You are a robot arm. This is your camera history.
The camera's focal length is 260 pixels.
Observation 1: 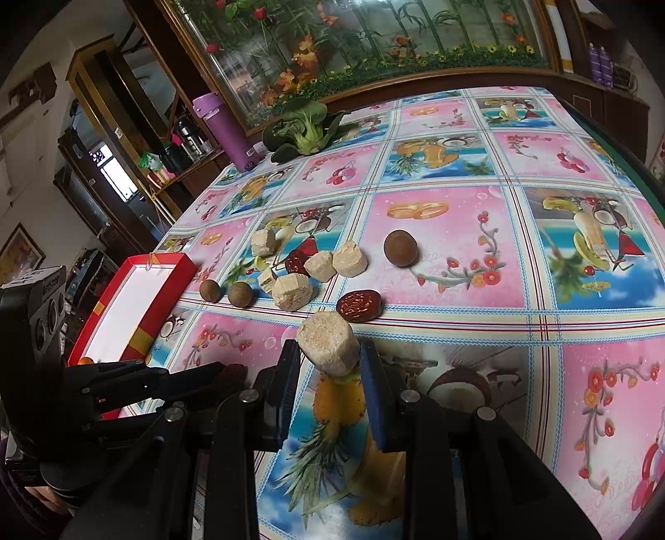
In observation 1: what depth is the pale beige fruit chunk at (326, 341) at 0.111 m
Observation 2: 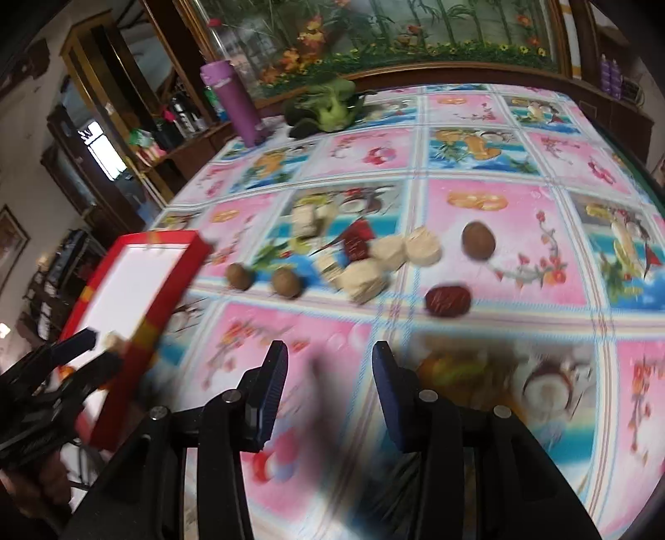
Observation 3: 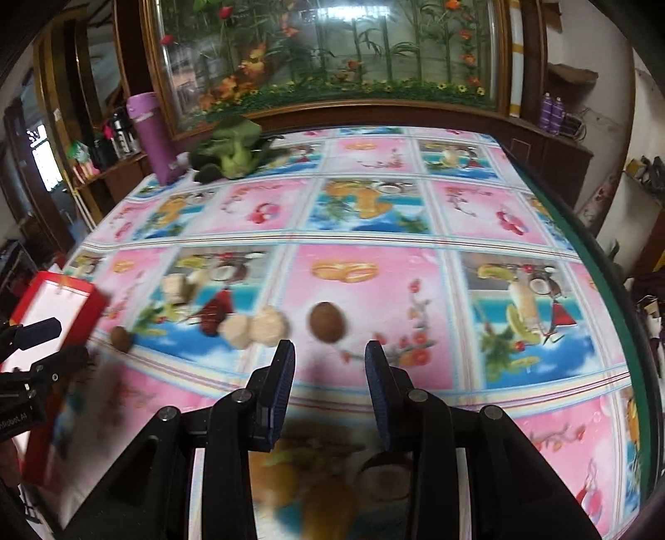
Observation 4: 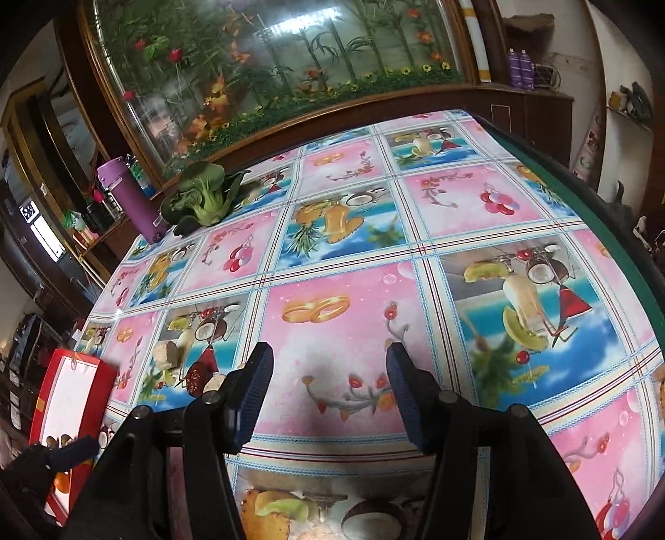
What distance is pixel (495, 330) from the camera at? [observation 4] 0.133 m
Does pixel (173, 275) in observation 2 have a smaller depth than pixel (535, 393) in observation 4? No
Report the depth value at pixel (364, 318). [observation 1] 0.150 m
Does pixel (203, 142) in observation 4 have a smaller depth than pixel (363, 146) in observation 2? No
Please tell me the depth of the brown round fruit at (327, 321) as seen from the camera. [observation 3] 0.152 m
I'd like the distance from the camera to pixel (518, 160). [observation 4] 0.247 m
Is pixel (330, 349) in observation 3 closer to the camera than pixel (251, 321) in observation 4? Yes
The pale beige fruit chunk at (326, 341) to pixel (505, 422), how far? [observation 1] 0.080 m
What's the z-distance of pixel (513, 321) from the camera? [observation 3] 0.153 m
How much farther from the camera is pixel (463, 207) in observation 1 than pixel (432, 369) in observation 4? 0.048 m
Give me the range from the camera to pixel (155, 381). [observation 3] 0.148 m
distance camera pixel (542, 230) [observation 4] 0.166 m
